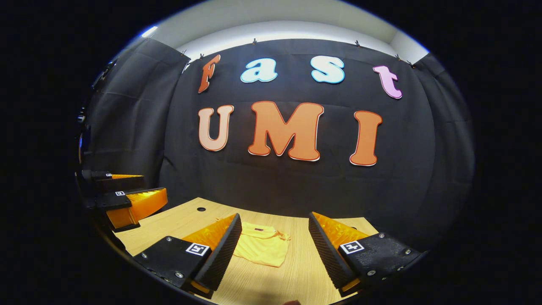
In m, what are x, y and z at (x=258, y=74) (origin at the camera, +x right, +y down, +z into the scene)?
(-0.077, -0.529, 0.642)

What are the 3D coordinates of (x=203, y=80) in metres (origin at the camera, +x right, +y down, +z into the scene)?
(-0.498, -0.618, 0.743)

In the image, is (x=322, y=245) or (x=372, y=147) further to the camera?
(x=372, y=147)

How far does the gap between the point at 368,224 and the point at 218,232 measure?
0.781m

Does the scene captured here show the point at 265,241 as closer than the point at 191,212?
Yes

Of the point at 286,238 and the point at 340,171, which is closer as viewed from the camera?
the point at 286,238

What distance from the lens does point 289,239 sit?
0.461m

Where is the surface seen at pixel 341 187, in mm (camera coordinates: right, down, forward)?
(349, 180, 603)

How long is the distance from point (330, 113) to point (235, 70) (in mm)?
646

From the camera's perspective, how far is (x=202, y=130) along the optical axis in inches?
29.93

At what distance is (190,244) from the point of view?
64mm

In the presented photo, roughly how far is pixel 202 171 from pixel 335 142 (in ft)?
2.575

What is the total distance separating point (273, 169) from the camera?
669 millimetres

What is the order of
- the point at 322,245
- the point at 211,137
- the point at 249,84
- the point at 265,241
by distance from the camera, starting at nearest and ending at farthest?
the point at 322,245
the point at 265,241
the point at 249,84
the point at 211,137

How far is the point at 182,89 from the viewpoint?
0.769 meters

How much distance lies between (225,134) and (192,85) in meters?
0.601

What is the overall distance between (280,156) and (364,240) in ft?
1.946

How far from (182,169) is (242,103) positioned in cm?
62.8

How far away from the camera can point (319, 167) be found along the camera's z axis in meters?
0.614

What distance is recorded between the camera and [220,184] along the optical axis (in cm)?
75.9

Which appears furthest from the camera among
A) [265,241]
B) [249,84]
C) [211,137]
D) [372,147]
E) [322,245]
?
[211,137]

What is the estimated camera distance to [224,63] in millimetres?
687

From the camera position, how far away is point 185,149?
0.783m
